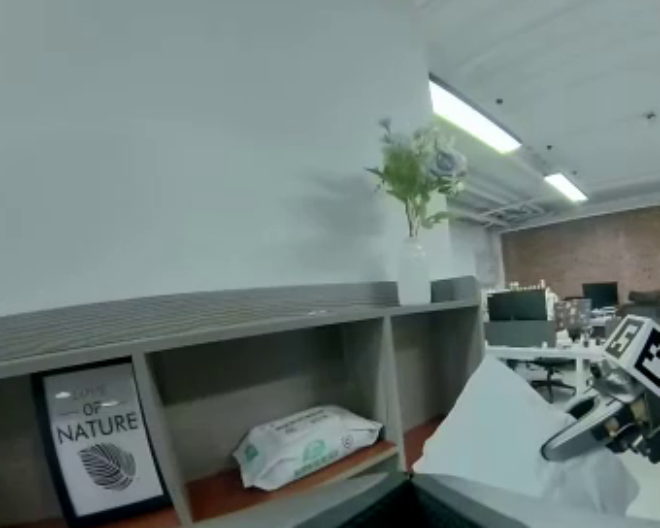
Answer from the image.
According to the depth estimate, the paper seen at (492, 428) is 10.8 inches from the camera.
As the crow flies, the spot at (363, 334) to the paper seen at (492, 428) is 9.6 inches.
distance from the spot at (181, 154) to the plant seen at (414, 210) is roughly 15.4 inches
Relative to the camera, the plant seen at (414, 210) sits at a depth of 21.0 inches.
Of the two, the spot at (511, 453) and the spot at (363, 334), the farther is the spot at (363, 334).
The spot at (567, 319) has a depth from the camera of 78.7 inches.
